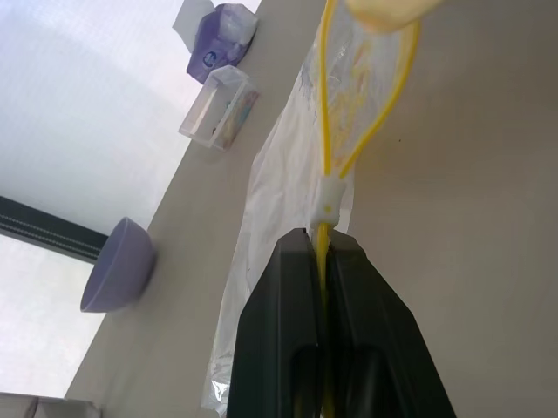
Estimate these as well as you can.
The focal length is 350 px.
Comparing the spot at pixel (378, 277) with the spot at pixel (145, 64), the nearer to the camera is the spot at pixel (378, 277).
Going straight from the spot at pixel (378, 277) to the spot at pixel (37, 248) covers 858 millimetres.
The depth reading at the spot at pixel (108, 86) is 722 millimetres.
